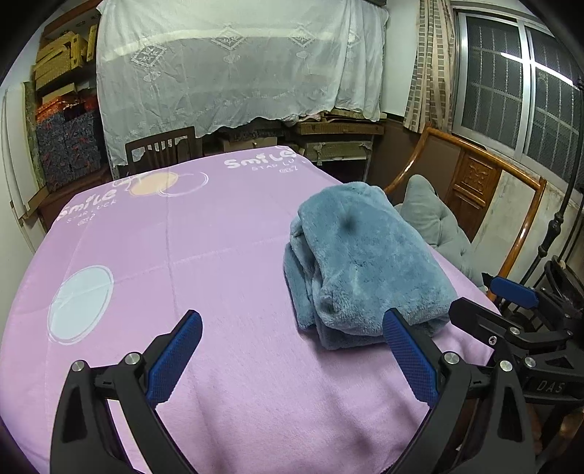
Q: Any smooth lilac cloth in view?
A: yes
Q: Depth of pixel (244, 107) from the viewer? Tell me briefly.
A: 107.5 cm from the camera.
